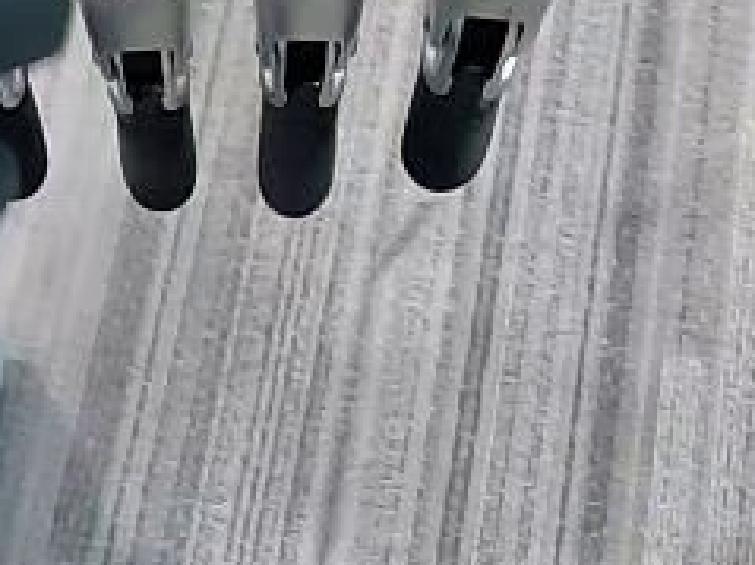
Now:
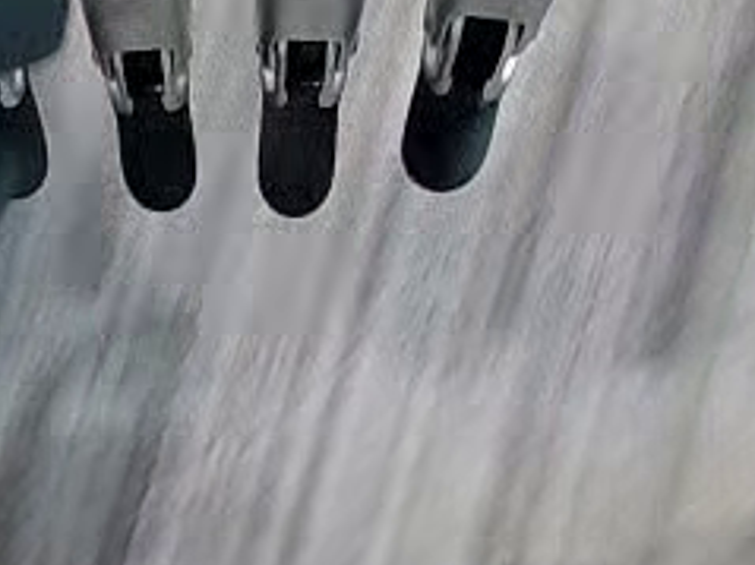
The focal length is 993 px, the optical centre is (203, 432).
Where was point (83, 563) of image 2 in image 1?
out of view
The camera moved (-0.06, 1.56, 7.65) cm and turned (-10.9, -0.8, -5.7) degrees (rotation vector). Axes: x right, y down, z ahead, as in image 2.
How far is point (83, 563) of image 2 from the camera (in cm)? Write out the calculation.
Match in image 1: out of view, so can't triangulate
Estimated depth ~ 51.4 cm
